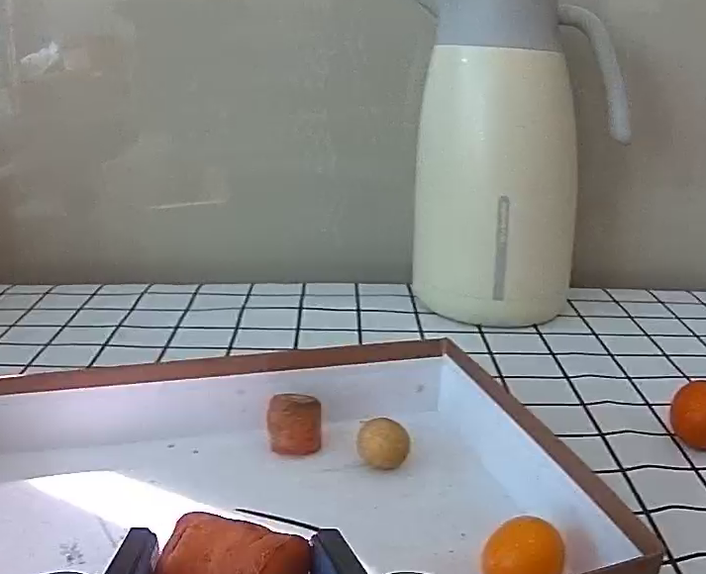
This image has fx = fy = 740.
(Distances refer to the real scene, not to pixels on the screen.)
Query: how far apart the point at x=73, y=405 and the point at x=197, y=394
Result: 6.6 cm
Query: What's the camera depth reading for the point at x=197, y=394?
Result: 38.5 cm
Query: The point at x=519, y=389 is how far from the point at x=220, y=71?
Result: 38.4 cm
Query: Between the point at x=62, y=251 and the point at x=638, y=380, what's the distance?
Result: 53.0 cm
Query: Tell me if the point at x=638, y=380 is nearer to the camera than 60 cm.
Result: Yes
